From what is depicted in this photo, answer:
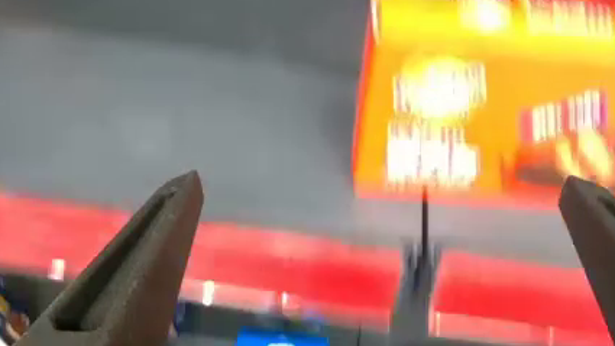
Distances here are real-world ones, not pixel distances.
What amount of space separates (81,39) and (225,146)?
0.15 metres

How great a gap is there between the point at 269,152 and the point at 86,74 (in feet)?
0.46

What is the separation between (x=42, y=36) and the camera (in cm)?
35.4

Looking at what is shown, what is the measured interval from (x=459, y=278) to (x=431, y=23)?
12.9 centimetres

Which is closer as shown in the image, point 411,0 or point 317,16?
point 411,0

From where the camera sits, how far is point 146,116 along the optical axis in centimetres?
30.2

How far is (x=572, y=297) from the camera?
0.769 feet

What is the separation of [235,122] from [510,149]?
0.535ft

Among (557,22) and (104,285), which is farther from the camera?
(557,22)

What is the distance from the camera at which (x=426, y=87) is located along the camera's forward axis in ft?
0.70

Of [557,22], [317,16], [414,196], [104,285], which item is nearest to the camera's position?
[104,285]

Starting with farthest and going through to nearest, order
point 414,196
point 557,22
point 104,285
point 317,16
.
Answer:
point 317,16 > point 414,196 > point 557,22 > point 104,285

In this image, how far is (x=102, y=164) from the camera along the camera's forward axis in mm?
274

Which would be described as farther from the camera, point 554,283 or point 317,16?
point 317,16

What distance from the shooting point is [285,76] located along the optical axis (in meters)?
0.33

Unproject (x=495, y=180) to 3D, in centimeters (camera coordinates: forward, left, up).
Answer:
(25.0, -10.3, -0.4)

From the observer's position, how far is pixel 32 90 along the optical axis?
1.035 feet

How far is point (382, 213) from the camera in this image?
255 mm

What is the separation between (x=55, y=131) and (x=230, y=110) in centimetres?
10.1

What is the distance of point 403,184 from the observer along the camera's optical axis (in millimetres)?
260

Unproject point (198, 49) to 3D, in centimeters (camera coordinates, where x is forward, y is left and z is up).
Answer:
(34.9, 7.6, 8.7)

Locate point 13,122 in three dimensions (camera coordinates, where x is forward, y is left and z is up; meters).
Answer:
(0.296, 0.171, 0.029)

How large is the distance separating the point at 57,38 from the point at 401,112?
26.2 cm
